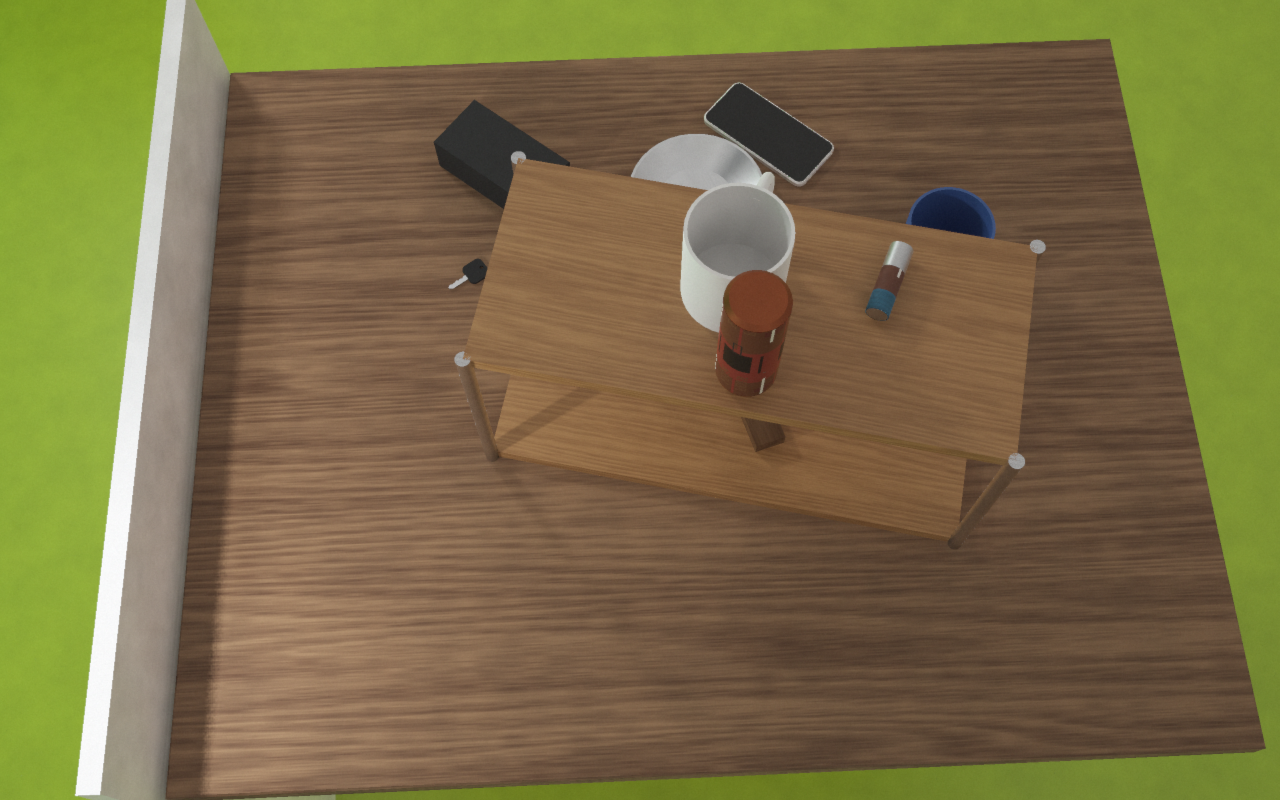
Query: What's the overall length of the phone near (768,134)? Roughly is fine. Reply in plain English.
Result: Estimated 14 centimetres.
